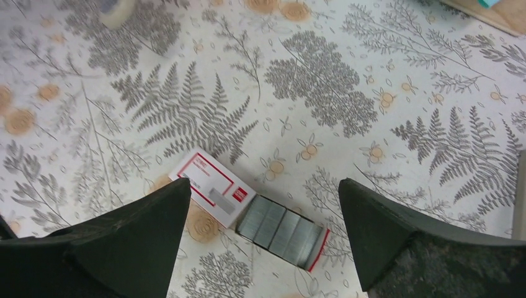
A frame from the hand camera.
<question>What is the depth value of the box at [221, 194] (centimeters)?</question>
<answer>23 cm</answer>
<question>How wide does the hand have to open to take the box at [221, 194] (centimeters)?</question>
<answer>4 cm</answer>
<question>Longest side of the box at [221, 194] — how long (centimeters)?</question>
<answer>7 cm</answer>
